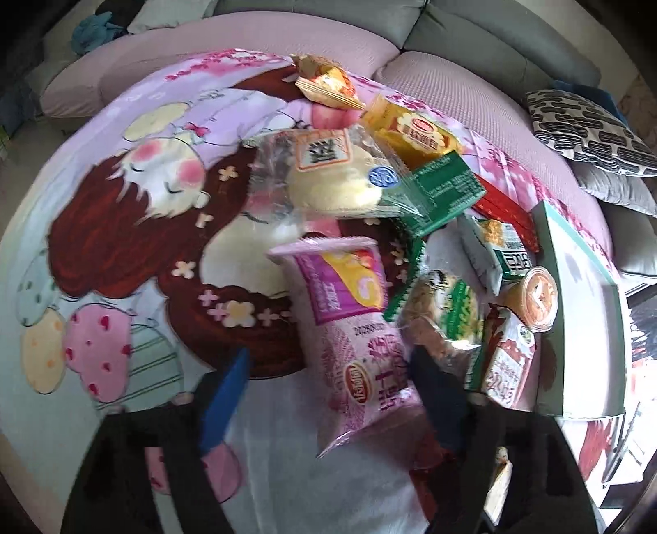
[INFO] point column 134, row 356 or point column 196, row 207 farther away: point column 196, row 207
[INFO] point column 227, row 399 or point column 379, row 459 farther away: point column 379, row 459
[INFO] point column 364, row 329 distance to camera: 10.6 cm
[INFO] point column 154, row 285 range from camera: 12.2 cm
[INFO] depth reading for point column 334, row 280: 11.3 cm
